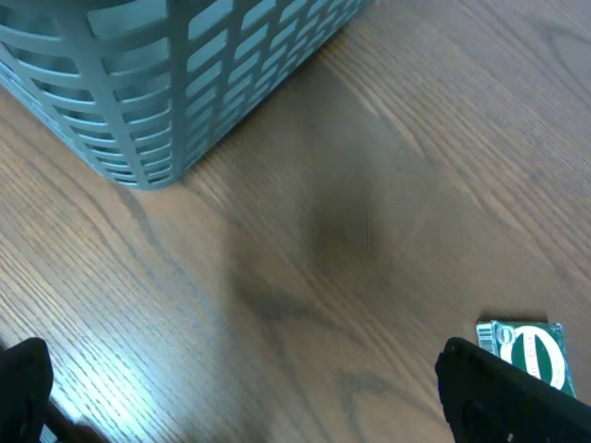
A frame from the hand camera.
measured fingertip distance to the basket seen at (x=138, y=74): 0.122m
